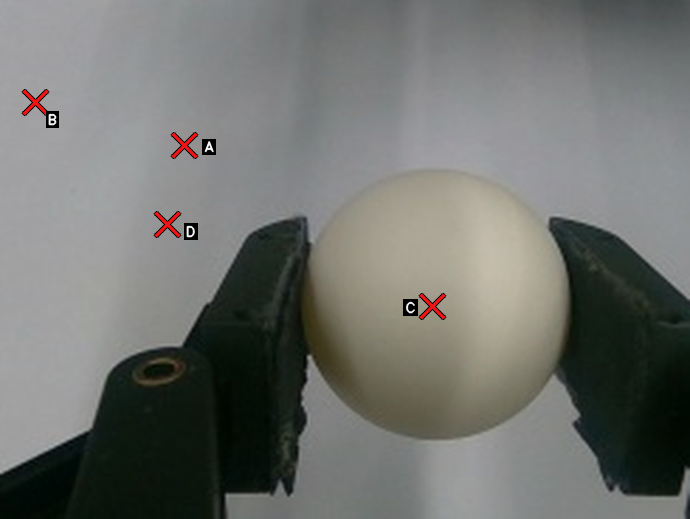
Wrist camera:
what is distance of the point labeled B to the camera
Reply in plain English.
The distance from the camera to the point labeled B is 26.1 centimetres.
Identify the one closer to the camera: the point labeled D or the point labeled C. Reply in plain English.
Checking the point labeled D against the point labeled C, the one with less depth is the point labeled C.
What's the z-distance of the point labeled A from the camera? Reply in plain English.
Measured from the camera, the point labeled A is 23.9 centimetres away.
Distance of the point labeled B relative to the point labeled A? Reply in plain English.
The point labeled B lies at a distance from the point labeled A of about 7.5 centimetres.
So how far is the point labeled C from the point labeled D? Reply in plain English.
Measured point to point, the point labeled C and the point labeled D are 16.7 centimetres apart.
